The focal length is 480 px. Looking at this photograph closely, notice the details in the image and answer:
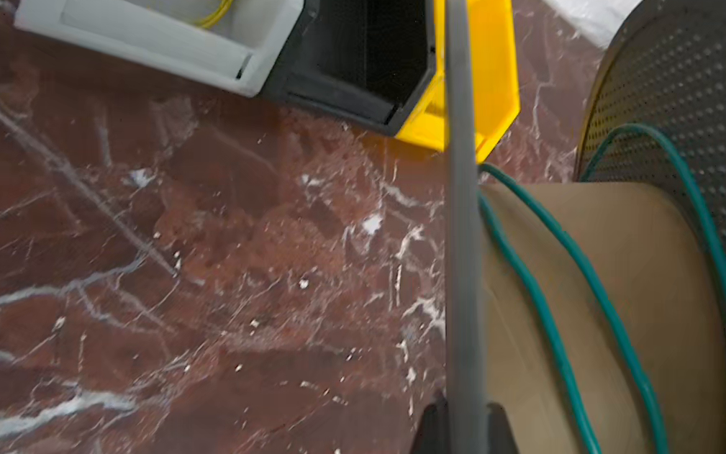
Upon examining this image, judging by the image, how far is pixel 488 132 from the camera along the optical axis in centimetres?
46.7

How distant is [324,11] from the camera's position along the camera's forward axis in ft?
1.343

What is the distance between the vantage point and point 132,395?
30.8cm

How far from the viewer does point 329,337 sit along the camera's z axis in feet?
1.269

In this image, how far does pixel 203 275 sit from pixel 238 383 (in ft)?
0.219

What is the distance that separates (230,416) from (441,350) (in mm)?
193

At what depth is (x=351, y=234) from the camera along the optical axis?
40.7cm

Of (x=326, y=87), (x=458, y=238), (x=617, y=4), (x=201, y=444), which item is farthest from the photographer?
(x=617, y=4)

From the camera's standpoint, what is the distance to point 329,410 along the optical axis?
0.380 m

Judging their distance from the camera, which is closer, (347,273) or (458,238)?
(458,238)

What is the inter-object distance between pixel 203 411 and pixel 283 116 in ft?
0.617

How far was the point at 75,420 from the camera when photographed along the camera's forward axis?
0.958 ft

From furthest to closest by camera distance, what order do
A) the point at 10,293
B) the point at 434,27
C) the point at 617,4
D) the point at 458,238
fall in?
the point at 617,4 → the point at 434,27 → the point at 10,293 → the point at 458,238

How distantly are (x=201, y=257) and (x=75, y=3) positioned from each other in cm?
14.6

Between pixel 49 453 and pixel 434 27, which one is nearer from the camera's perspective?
pixel 49 453

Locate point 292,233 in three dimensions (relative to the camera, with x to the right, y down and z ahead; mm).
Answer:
(-47, 2, 376)

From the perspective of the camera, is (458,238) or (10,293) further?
(10,293)

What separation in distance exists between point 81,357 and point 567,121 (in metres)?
0.630

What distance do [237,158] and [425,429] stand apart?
0.294 m

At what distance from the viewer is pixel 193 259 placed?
0.332 metres

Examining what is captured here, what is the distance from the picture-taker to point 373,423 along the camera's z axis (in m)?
0.403

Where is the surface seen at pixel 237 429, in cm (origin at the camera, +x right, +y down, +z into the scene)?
(-7.1, 11.3, 34.0)

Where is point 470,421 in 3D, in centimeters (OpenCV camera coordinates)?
(1.5, 2.4, 6.6)
